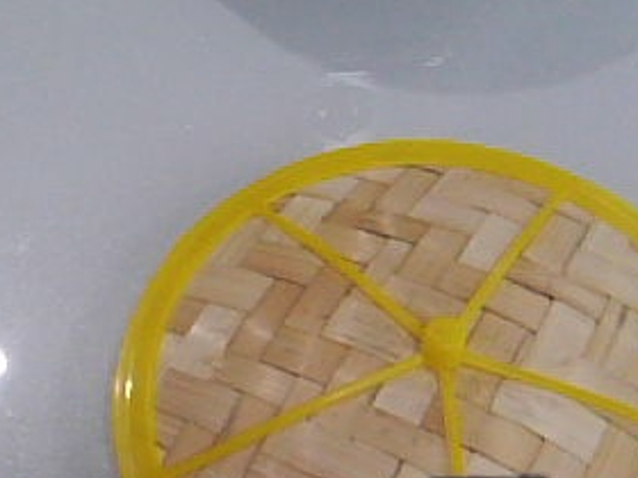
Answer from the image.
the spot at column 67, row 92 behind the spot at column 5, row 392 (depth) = 8.9 centimetres
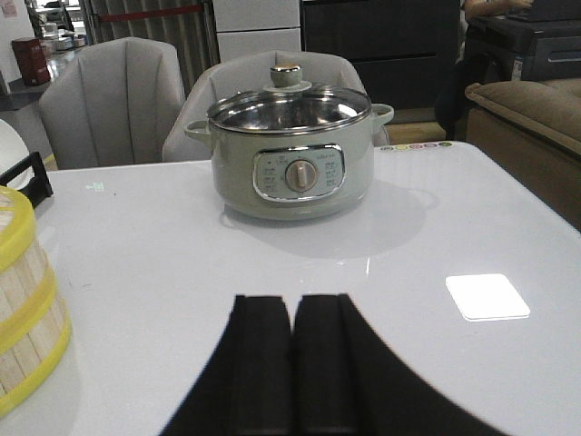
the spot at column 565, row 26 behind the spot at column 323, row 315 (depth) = 157.6 centimetres
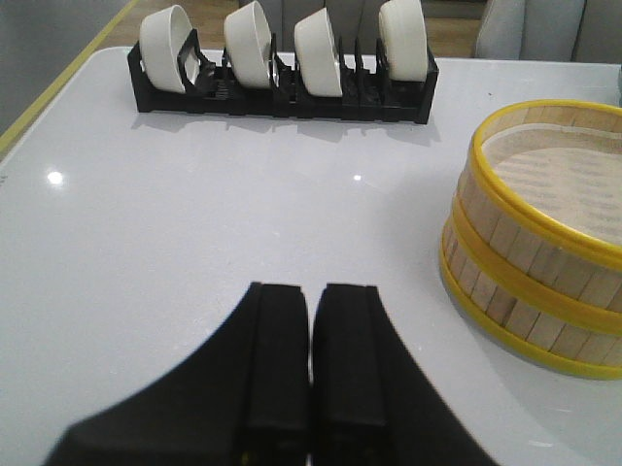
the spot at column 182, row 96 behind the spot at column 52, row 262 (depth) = 21.0 centimetres
